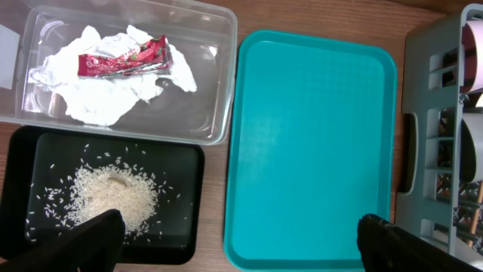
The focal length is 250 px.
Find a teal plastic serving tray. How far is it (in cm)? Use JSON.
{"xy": [311, 165], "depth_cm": 44.6}
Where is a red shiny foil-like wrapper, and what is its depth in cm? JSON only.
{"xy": [148, 60], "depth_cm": 36.3}
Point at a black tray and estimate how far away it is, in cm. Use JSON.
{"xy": [44, 147], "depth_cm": 37.7}
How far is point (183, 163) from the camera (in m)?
0.410
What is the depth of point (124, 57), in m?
0.360
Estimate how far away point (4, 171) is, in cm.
34.4
